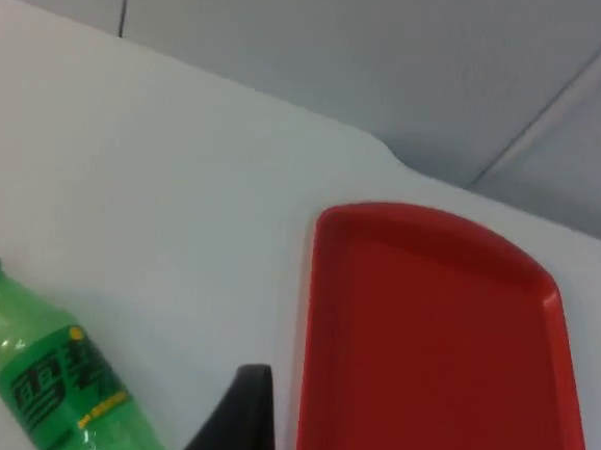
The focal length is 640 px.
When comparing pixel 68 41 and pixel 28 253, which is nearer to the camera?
pixel 28 253

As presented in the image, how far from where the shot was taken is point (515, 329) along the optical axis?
1.942 ft

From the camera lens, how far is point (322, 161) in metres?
0.619

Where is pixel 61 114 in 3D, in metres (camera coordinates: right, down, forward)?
(-0.201, -0.093, 0.540)

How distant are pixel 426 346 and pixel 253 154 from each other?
233 mm

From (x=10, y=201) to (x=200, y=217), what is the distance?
5.69 inches

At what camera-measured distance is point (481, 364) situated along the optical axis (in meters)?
0.557

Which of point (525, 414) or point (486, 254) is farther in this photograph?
point (486, 254)

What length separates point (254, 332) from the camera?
49.6 cm

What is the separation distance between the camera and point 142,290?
481 mm

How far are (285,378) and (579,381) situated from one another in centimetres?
28.8

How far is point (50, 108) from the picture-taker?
0.540 meters

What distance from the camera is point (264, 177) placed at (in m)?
0.583

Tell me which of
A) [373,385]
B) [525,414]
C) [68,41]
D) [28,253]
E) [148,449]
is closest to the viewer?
[148,449]

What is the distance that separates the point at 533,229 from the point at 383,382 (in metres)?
0.272

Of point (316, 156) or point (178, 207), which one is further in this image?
point (316, 156)

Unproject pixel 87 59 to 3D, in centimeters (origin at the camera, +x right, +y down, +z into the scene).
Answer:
(-19.3, -15.0, 58.3)

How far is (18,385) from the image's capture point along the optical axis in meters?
0.372

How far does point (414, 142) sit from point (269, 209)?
7.48 inches

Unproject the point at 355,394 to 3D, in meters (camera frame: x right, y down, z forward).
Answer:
(0.043, 0.132, 0.498)

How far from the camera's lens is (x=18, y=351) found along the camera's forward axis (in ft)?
1.237

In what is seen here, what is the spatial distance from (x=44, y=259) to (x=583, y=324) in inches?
19.57

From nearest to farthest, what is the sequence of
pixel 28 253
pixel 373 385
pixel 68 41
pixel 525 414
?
pixel 28 253 < pixel 373 385 < pixel 525 414 < pixel 68 41
